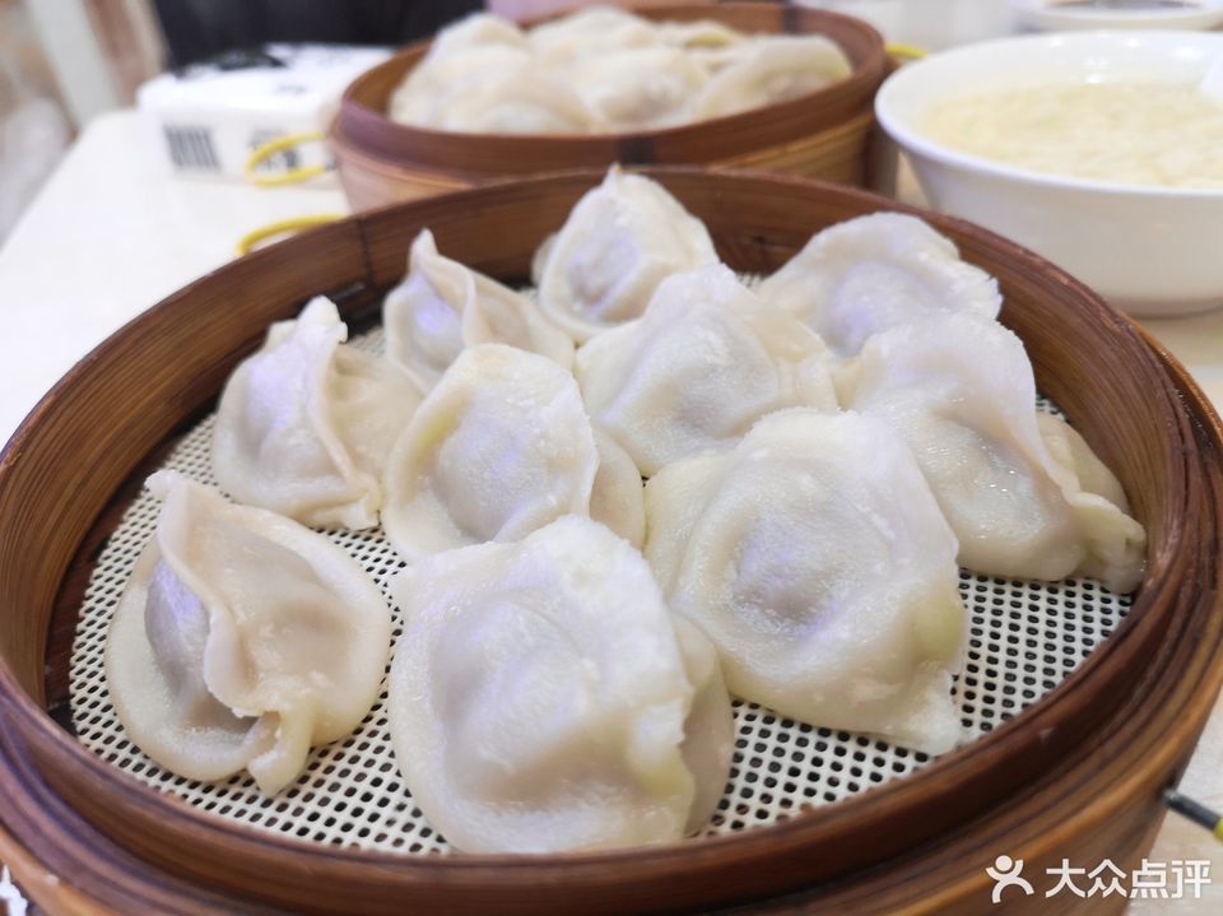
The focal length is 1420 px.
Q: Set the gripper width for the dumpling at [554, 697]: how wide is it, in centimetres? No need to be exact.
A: 5 centimetres.
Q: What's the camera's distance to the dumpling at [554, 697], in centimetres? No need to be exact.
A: 23 centimetres.
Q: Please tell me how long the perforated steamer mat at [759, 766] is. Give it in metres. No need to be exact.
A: 0.18 metres.
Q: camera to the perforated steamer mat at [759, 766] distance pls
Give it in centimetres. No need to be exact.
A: 24 centimetres.
